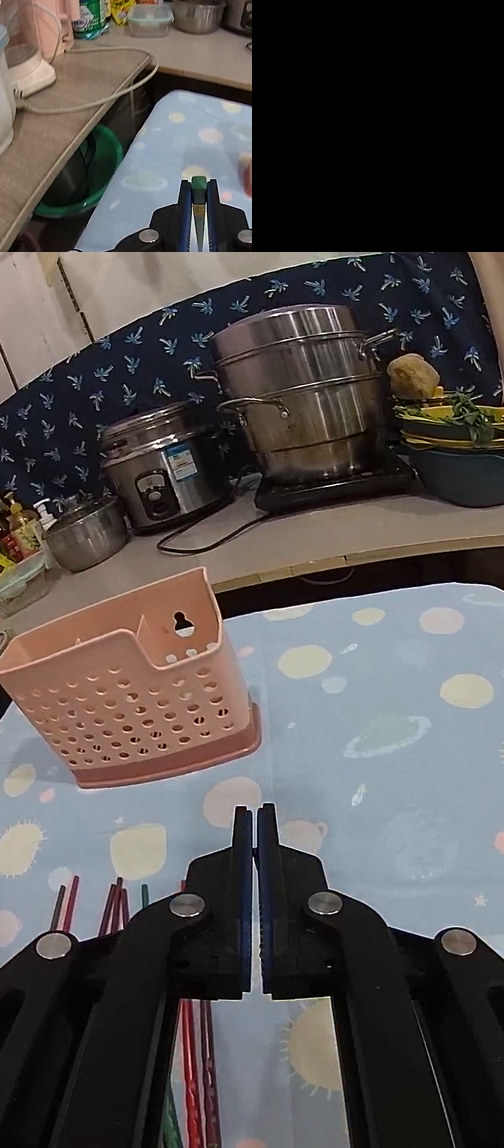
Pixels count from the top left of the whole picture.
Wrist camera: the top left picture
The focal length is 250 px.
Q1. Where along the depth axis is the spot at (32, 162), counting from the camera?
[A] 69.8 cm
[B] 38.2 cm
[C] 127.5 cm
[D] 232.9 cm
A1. [B] 38.2 cm

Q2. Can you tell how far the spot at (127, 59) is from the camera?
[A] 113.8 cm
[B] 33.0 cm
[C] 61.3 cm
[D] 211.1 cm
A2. [C] 61.3 cm

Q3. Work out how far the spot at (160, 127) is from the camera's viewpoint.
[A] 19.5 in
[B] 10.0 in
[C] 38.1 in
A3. [A] 19.5 in

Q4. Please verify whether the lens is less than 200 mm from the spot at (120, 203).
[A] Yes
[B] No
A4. [B] No

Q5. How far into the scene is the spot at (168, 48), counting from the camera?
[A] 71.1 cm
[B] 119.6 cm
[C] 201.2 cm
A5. [A] 71.1 cm

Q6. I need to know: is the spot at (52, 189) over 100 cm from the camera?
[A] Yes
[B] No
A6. [B] No

